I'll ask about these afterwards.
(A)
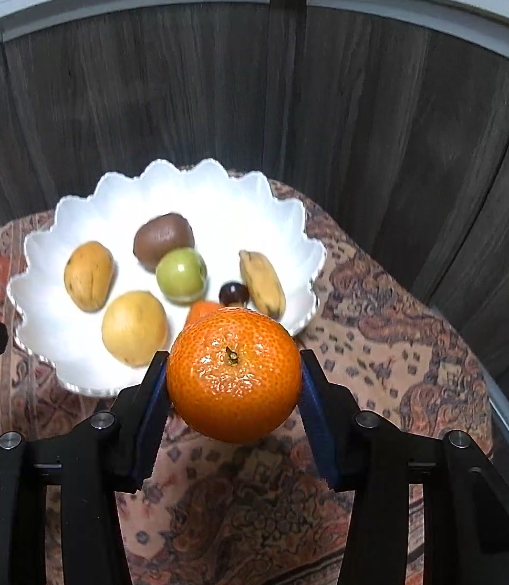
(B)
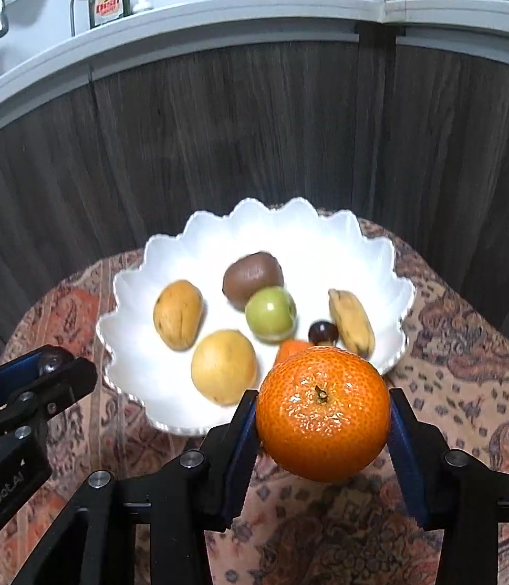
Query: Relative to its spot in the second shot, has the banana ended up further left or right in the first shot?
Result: left
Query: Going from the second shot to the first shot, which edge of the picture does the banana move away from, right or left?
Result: right
